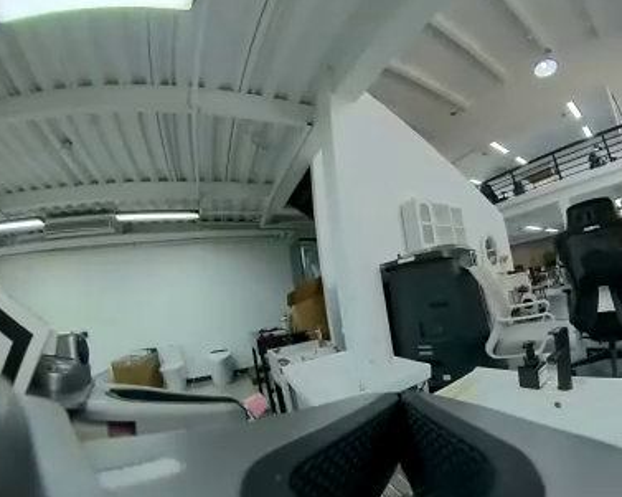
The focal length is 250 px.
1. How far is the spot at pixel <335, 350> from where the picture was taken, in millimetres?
~1636 mm
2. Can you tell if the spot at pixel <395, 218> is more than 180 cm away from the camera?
yes
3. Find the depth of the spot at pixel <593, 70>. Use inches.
~94.6 in
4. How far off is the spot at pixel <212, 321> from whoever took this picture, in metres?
~4.610 m
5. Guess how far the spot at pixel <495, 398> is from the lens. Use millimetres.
~470 mm
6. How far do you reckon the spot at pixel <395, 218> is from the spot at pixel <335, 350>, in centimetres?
~180.5 cm
